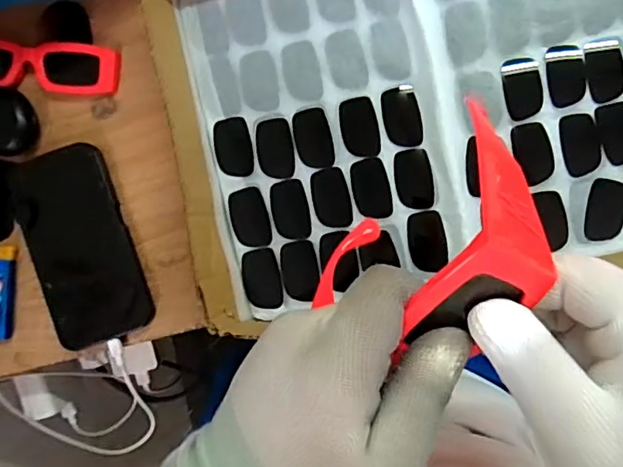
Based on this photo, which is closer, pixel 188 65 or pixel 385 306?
pixel 385 306

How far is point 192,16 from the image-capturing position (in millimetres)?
476

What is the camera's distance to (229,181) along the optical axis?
0.47m

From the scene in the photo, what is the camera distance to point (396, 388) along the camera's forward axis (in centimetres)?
20.6

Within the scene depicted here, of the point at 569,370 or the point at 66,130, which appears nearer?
the point at 569,370

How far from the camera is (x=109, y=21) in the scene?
50.2 cm

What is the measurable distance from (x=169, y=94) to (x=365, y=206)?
0.17m

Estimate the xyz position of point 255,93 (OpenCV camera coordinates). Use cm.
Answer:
(-4.4, -11.8, 46.7)

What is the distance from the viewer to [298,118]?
18.04 inches

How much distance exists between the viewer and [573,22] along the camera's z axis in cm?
40.3

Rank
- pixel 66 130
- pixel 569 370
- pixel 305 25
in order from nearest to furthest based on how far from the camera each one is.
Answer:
1. pixel 569 370
2. pixel 305 25
3. pixel 66 130

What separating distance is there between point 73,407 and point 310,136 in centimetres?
38.6

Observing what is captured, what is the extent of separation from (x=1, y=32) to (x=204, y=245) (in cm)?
28.3

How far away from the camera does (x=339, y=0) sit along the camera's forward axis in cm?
44.9

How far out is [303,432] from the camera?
19.3 cm

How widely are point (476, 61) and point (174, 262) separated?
307 millimetres

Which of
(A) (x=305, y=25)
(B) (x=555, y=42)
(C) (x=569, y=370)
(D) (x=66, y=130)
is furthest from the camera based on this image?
(D) (x=66, y=130)

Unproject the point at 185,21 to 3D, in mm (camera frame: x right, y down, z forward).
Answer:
(-102, -179, 477)

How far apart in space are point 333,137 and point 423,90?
0.273 ft

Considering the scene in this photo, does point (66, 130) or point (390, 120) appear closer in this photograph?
point (390, 120)

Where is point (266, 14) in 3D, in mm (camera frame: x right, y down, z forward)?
(-35, -184, 464)

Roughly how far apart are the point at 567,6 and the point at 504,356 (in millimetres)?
340

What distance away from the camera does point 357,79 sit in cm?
44.5
